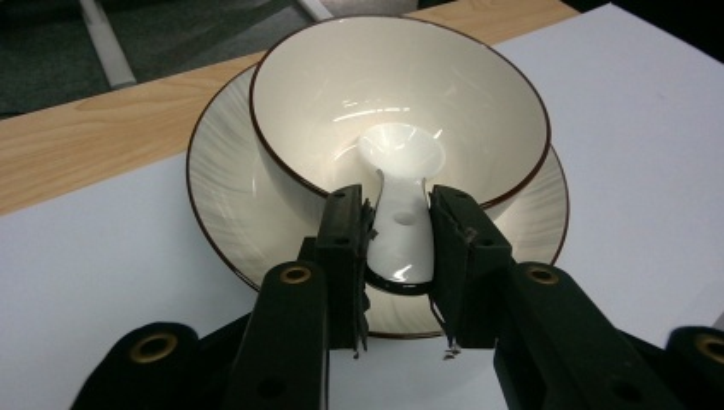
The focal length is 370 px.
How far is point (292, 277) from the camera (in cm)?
7.4
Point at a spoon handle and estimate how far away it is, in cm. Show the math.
Position in the image: (400, 250)
Endpoints: (374, 230), (431, 230)
Size in the image = 431 − 374 = 57 px
True size ≈ 1.5 cm
Distance from the camera = focal length × true size ÷ size in the image = 370 × 1.5 ÷ 57 = 9.7 cm
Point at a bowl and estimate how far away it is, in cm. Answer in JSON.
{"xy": [366, 72], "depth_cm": 17.8}
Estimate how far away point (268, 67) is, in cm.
14.6
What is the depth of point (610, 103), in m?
0.28
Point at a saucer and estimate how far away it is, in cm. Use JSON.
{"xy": [255, 226], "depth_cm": 16.6}
